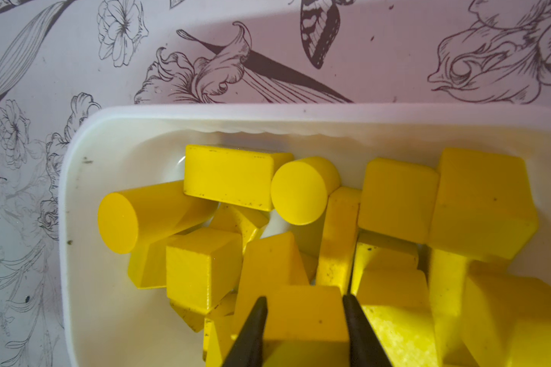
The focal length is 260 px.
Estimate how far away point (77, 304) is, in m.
0.146
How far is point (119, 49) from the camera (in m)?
0.203
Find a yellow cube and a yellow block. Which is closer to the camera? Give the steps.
Yellow cube: pixel (401, 185), depth ≈ 10.9 cm
Yellow block: pixel (228, 176), depth ≈ 14.1 cm
Comparison: 10.9 < 14.1
Answer: yellow cube
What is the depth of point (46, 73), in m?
0.236
